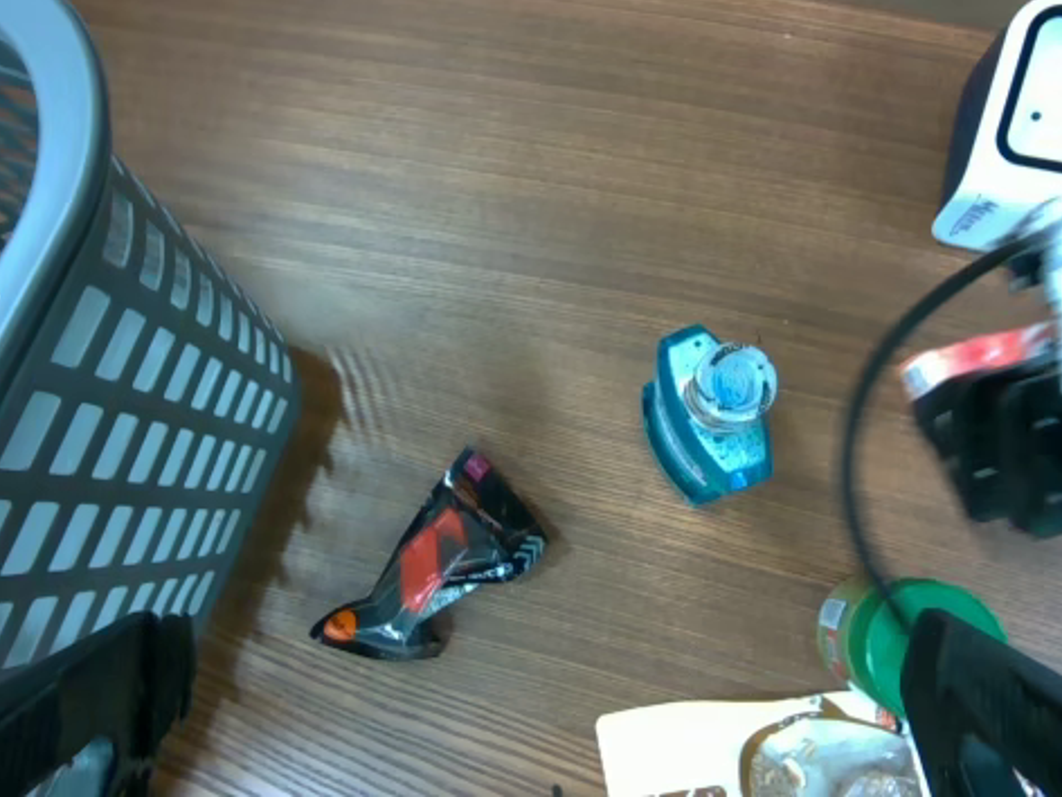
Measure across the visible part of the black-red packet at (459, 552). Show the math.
True span ≈ 12.1 cm
Edges: (372, 655), (512, 491)
Span in pixels = √((512 - 372)² + (655 - 491)²) = 216 px
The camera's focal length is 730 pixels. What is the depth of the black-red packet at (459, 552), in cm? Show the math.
Depth = focal length · true span / span in pixels = 730 · 12.1 / 216 = 40.9 cm
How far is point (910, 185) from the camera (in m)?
0.47
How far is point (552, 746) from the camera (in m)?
0.42
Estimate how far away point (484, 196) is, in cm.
49.4
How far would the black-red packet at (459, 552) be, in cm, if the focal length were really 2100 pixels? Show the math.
Depth = focal length · true span / span in pixels = 2100 · 12.1 / 216 = 117.6 cm
